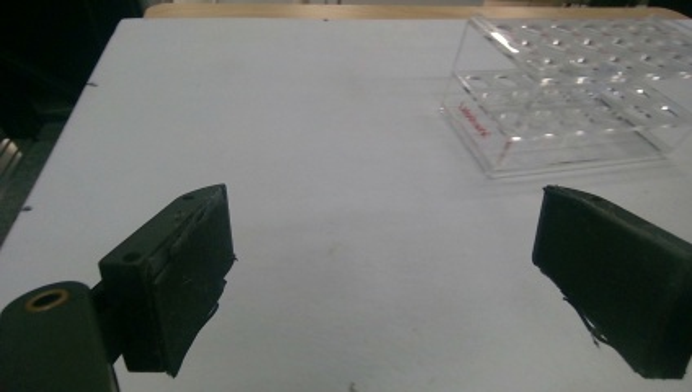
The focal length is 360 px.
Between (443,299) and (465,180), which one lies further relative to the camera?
(465,180)

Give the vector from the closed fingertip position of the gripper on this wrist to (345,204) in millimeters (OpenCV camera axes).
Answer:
(-10, -2, 92)

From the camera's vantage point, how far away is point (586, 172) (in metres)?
0.25

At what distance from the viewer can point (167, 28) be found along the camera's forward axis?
340mm

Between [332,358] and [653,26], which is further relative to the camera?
[653,26]

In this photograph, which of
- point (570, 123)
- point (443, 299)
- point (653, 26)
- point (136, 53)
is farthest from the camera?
point (136, 53)

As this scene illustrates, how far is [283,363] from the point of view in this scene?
0.14 metres

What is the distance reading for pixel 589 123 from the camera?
0.22m

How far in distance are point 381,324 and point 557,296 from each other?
0.09 m

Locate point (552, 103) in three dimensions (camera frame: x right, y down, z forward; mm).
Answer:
(125, -56, 213)

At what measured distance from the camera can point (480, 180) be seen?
0.756 feet

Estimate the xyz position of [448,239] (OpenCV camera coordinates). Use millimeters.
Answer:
(56, 24, 195)

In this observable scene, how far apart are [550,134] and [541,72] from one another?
4.9 cm

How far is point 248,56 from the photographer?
1.037 ft

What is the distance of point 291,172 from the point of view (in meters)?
0.22

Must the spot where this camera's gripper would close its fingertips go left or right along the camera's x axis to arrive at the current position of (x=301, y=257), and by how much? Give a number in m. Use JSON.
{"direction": "left", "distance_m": 0.032}

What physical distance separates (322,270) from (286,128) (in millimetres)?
117

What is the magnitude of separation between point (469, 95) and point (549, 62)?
6.6 cm

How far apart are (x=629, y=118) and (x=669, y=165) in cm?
6.9

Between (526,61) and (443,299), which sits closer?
(443,299)

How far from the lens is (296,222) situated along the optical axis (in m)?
0.19

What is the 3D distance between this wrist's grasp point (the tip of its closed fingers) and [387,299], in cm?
6.9

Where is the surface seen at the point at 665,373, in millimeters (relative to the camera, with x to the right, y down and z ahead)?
(61, 34, 68)

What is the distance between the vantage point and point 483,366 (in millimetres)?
150

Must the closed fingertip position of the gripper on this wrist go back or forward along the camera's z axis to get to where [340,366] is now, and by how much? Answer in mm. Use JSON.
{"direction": "forward", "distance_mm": 31}

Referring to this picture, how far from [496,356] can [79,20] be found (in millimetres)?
1342

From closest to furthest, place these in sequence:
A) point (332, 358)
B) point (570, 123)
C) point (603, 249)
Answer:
1. point (603, 249)
2. point (332, 358)
3. point (570, 123)
